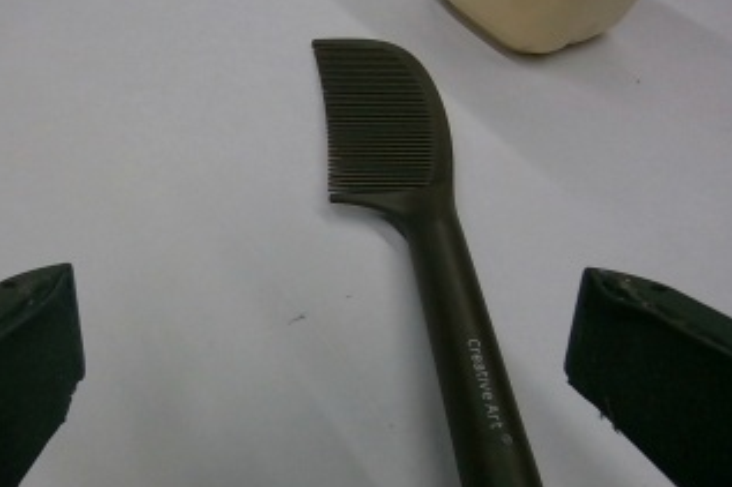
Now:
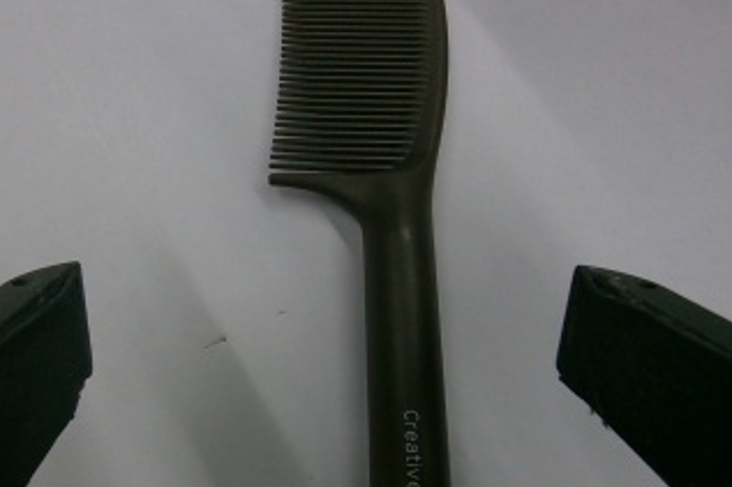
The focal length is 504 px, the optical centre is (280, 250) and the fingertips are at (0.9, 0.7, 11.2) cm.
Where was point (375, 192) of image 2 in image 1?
[410, 203]
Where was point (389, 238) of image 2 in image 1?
[427, 231]
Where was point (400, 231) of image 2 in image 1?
[435, 224]
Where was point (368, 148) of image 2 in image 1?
[400, 176]
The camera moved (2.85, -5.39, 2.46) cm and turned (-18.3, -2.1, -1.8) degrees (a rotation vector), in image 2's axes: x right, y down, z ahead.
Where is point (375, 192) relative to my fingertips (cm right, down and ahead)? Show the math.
Same point in image 1: (410, 203)
Lens distortion: small
With the camera's turn undone = (410, 203) rotated by (18.3, 2.1, 1.8) degrees = (446, 33)
Disparity in y = 33 - 192 = -159 px
Pixels from centre = 33 - 250 = -217 px
Depth = (focal length · move down - pixels from centre · move ahead) / disparity = (504 · (-5.39) - (-217) · 2.46) / (-159) = (-2716.56 - (-533.82)) / (-159) = -2182.74 / (-159) = 13.7 cm
Right of the camera = (x - centre x) · depth / focal length = (375 - 280) · 13.7 / 504 = 2.6 cm
Down from the camera = (y - centre y) · depth / focal length = (192 - 250) · 13.7 / 504 = -1.6 cm
From the fingertips = (right, down, depth) - fingertips = (2.6, -1.6, 13.7) - (0.9, 0.7, 11.2) = (1.7, -2.3, 2.5) cm
Between the fingers? no
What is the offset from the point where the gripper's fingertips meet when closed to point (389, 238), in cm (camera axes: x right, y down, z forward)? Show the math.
Same point in image 1: (427, 231)
Lens distortion: small
With the camera's turn undone = (427, 231) rotated by (18.3, 2.1, 1.8) degrees = (461, 66)
Disparity in y = 66 - 238 = -172 px
Pixels from centre = 66 - 250 = -184 px
Depth = (focal length · move down - pixels from centre · move ahead) / disparity = (504 · (-5.39) - (-184) · 2.46) / (-172) = (-2716.56 - (-452.64)) / (-172) = -2263.92 / (-172) = 13.2 cm
Right of the camera = (x - centre x) · depth / focal length = (389 - 280) · 13.2 / 504 = 2.9 cm
Down from the camera = (y - centre y) · depth / focal length = (238 - 250) · 13.2 / 504 = -0.3 cm
From the fingertips = (right, down, depth) - fingertips = (2.9, -0.3, 13.2) - (0.9, 0.7, 11.2) = (2.0, -1.0, 2.0) cm
Between the fingers? no
